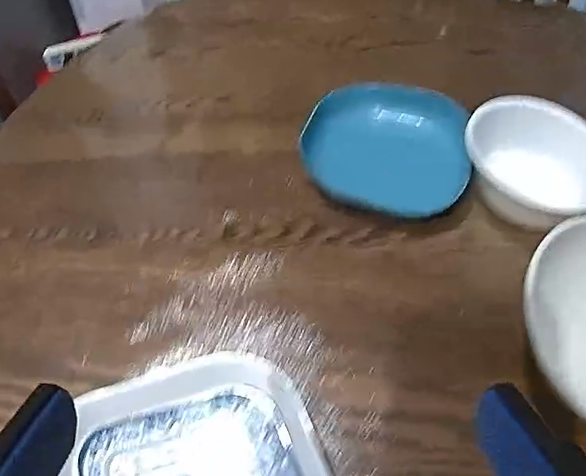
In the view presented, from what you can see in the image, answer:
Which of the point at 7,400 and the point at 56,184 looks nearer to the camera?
the point at 7,400

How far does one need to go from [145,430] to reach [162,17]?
1.692 ft

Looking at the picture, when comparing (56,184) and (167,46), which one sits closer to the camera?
(56,184)

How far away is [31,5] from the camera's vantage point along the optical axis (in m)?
1.10

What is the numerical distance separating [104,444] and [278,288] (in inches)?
5.77

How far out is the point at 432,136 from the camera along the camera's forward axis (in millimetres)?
379

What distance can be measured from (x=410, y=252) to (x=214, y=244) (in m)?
0.14

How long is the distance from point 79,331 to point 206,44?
35.6 centimetres

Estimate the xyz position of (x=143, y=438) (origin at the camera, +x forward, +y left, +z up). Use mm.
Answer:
(253, 85, -114)

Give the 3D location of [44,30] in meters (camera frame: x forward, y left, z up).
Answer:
(1.194, 0.715, 0.606)

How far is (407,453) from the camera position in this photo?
0.24m

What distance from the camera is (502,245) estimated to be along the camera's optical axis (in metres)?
0.32

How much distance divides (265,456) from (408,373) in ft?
0.31

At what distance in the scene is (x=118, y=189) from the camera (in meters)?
0.38

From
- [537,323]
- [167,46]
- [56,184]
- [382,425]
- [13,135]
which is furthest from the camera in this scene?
[167,46]

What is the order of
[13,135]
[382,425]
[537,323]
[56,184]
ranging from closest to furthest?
[537,323]
[382,425]
[56,184]
[13,135]

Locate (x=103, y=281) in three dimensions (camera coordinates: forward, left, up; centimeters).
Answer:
(32.4, 13.3, -3.0)

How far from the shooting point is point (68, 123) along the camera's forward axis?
44.7 centimetres

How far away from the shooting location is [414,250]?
0.32 m

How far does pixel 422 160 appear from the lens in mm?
369

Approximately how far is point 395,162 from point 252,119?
134 mm

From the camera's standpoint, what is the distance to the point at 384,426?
25.2 centimetres

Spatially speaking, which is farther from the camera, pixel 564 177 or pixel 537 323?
pixel 564 177
